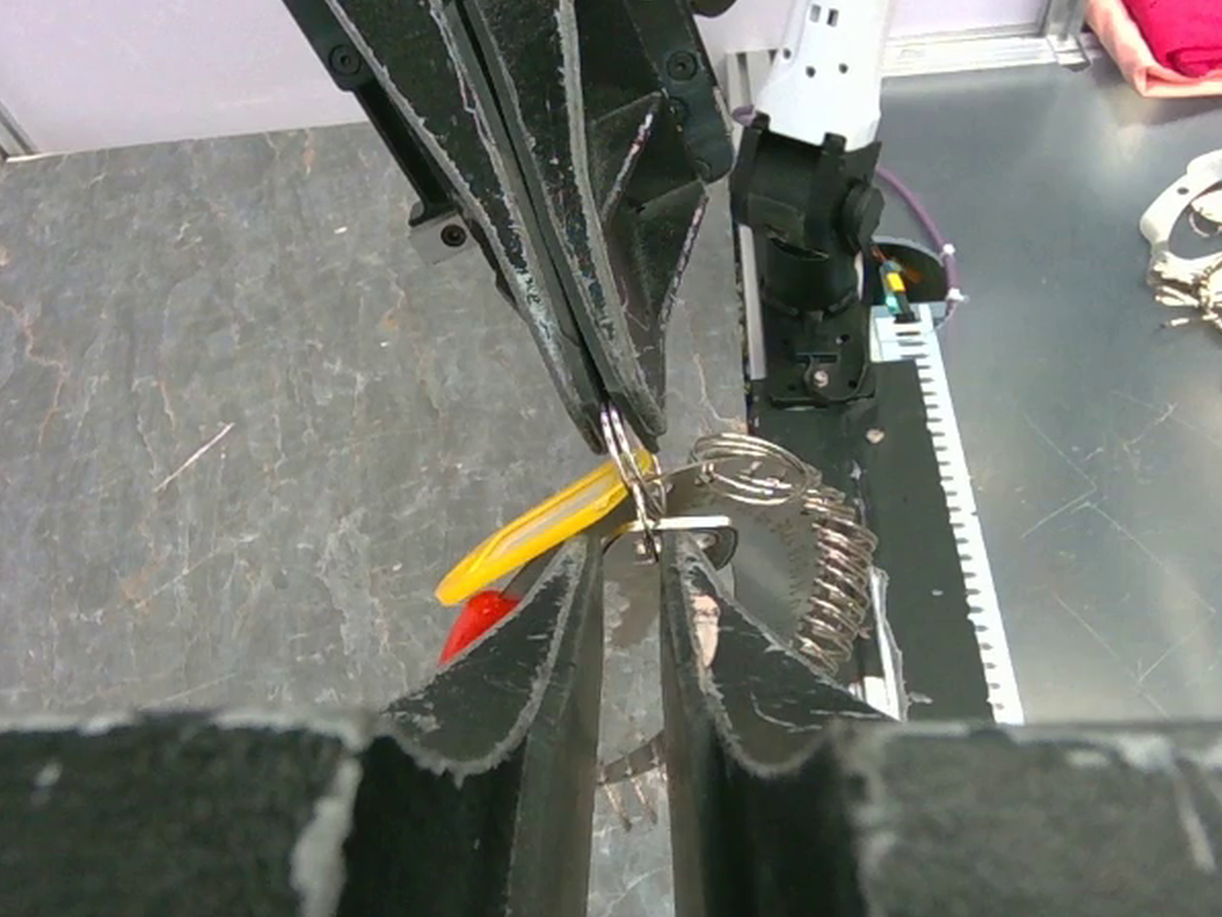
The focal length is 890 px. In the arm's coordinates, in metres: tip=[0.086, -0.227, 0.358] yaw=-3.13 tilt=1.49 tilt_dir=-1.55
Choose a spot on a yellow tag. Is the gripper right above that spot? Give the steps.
Yellow tag: at (585, 501)
Going straight down, the gripper lands at: (732, 879)
Error right in the image ~ -0.007 m
Error up in the image ~ 0.009 m
Image right, in the arm's axes = (cos(yaw), sin(yaw)) = (cos(-3.13), sin(-3.13)) = (-1.000, -0.012)
Image up, in the arm's axes = (-sin(yaw), cos(yaw)) = (0.012, -1.000)
Move = error right * image right + error up * image up = -0.007 * (-1.000, -0.012) + 0.009 * (0.012, -1.000) = (0.007, -0.009) m
Goal = tip + move = (0.086, -0.227) + (0.007, -0.009) = (0.093, -0.236) m
Distance to move = sqrt(0.007**2 + (-0.009)**2) = 0.011 m
Lined up (within 0.02 m)? 0.011 < 0.02, so yes
